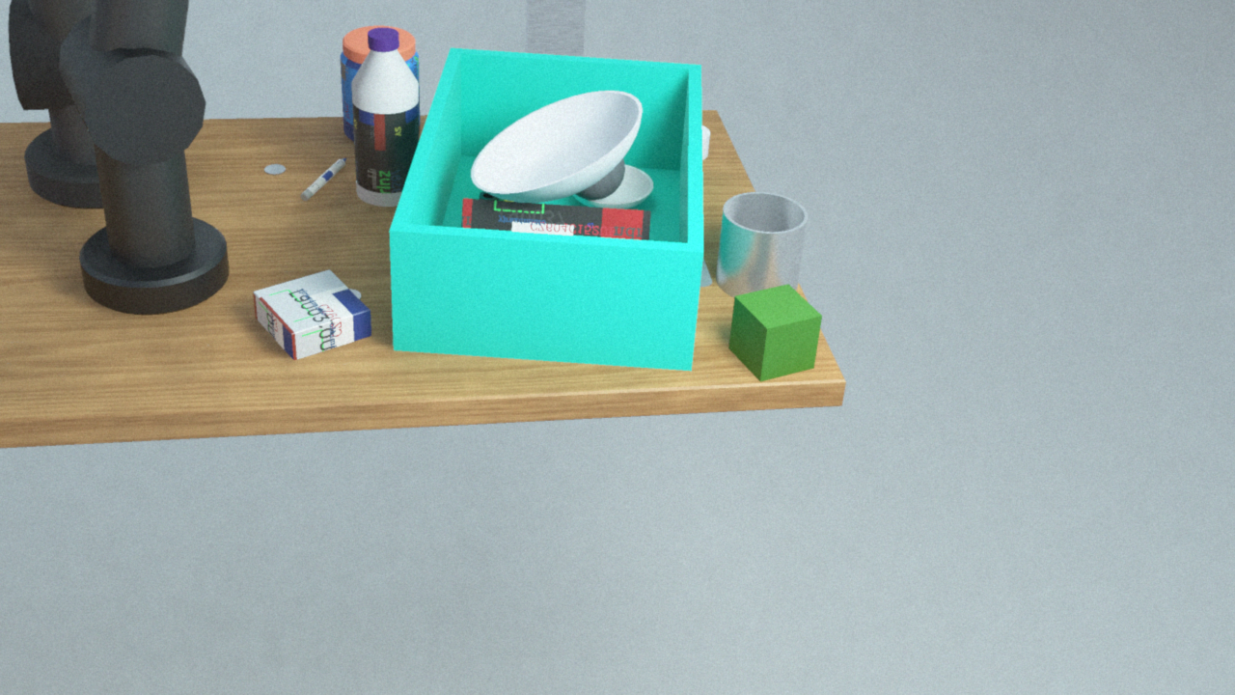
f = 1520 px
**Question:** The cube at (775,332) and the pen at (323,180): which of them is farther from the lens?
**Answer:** pen

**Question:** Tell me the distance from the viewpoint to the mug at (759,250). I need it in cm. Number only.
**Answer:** 139

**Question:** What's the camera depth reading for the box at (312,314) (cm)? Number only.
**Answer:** 131

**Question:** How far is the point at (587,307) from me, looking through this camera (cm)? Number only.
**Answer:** 129

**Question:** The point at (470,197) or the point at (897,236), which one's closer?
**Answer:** point at (470,197)

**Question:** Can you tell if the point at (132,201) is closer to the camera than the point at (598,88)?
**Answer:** Yes

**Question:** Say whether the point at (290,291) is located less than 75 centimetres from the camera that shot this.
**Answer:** No

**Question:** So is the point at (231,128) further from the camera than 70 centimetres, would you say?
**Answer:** Yes

